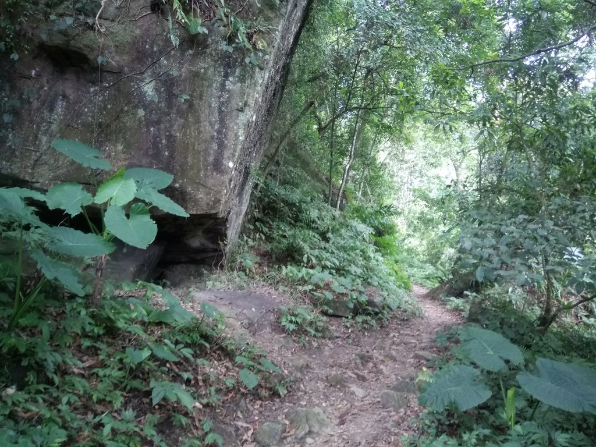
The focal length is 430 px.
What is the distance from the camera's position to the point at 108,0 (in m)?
5.11

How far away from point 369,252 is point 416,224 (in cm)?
751

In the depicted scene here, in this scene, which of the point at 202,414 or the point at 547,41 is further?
the point at 547,41

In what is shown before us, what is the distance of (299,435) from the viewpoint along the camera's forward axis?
3.67 m

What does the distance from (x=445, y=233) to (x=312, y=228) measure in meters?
3.59

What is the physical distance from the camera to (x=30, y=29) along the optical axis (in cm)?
477

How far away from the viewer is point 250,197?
754 centimetres

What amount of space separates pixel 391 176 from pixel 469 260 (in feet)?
37.0

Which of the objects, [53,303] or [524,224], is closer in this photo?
[53,303]

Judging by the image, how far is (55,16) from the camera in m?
4.84

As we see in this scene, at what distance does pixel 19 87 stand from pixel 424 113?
543 cm

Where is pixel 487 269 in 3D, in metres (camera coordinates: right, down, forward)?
(2.05, 0.49, 4.66)

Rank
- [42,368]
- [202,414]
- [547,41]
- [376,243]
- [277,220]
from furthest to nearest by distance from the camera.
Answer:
[376,243] > [277,220] > [547,41] > [202,414] > [42,368]

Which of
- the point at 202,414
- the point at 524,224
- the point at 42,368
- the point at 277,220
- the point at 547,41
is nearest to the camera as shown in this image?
the point at 42,368

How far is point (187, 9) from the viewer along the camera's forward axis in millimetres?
5332

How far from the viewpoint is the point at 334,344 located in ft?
19.3

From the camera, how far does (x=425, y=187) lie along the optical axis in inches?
711

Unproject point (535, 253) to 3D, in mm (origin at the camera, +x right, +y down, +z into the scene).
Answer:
(2553, 323, 4633)

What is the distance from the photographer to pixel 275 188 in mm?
8250

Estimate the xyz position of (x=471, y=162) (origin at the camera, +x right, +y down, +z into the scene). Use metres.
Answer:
(6.95, -2.46, 17.27)

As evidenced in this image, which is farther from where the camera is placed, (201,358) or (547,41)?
(547,41)

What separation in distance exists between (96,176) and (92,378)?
252 centimetres

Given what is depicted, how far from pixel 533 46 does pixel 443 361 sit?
4491 mm
